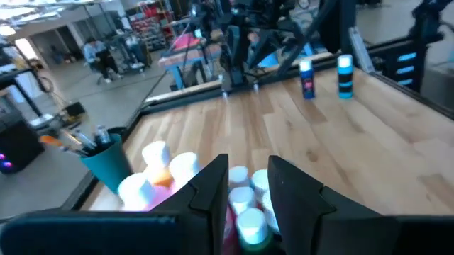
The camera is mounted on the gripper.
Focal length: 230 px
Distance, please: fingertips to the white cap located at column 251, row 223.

approx. 4.9 inches

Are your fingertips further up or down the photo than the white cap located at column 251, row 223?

up

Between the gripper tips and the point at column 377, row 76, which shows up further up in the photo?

the point at column 377, row 76

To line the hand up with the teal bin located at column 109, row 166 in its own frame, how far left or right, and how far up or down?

left: 9.3 inches; down: 6.3 inches

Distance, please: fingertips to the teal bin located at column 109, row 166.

approx. 15.9 inches

